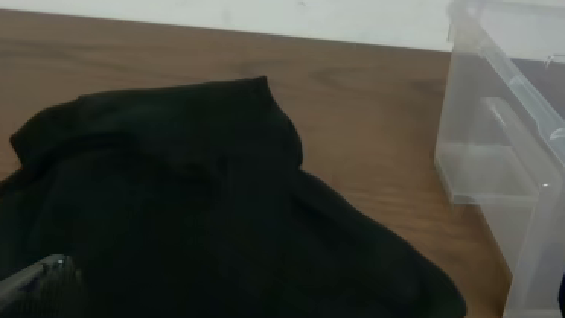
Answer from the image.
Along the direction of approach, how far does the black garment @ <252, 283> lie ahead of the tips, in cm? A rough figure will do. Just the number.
11
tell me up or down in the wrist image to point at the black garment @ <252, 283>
down
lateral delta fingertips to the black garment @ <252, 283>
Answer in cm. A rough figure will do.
3 to the left
